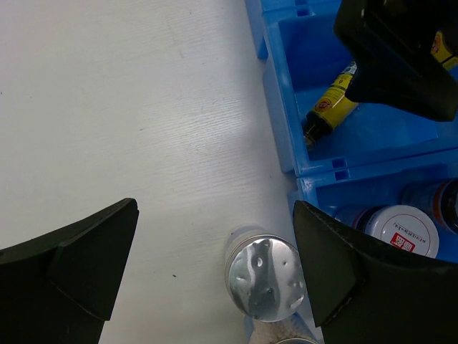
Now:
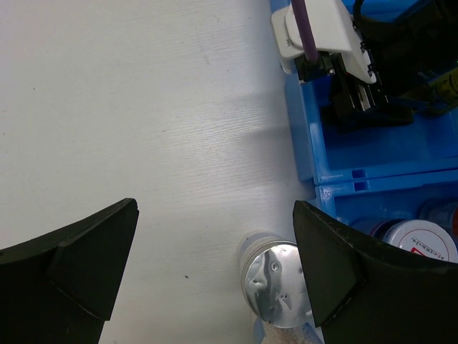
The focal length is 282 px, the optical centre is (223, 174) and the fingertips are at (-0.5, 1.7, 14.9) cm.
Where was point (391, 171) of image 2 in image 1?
[370, 159]
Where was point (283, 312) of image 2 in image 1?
[268, 306]
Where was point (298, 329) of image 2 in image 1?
[286, 321]
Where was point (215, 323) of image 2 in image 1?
[205, 321]
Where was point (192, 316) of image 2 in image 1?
[182, 315]
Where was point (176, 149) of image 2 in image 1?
[155, 147]
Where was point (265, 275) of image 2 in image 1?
[249, 270]
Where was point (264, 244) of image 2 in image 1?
[247, 238]
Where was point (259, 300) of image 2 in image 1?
[244, 296]
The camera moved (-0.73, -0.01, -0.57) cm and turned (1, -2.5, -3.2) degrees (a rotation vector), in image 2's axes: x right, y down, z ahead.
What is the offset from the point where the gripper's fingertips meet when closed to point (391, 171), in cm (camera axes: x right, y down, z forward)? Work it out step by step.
Match in image 1: (370, 159)
Lens distortion: small
Corrected for the turn = (370, 159) rotated by (-1, 2.5, 3.2) degrees = (386, 172)
Disparity in x = 386 - 391 = -5 px, too small to triangulate
Depth by eye ≈ 23.6 cm
Right of the camera = (x - centre x) · depth / focal length = (391 - 223) · 23.6 / 282 = 14.1 cm
Down from the camera = (y - centre y) · depth / focal length = (171 - 174) · 23.6 / 282 = -0.3 cm
From the fingertips = (right, down, depth) - fingertips = (14.1, -0.3, 23.6) - (-0.5, 1.7, 14.9) = (14.6, -2.0, 8.7) cm
If I closed now, would that point be between the fingertips? no
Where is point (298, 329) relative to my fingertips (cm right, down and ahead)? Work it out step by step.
Match in image 1: (286, 321)
Lens distortion: small
Corrected for the turn = (286, 321) rotated by (-1, 2.5, 3.2) degrees = (291, 333)
Disparity in x = 291 - 298 = -7 px, too small to triangulate
Depth by eye ≈ 23.0 cm
Right of the camera ≈ 6.1 cm
Down from the camera ≈ 12.8 cm
From the fingertips = (right, down, depth) - fingertips = (6.1, 12.8, 23.0) - (-0.5, 1.7, 14.9) = (6.6, 11.1, 8.1) cm
If I closed now, would that point be between the fingertips? no
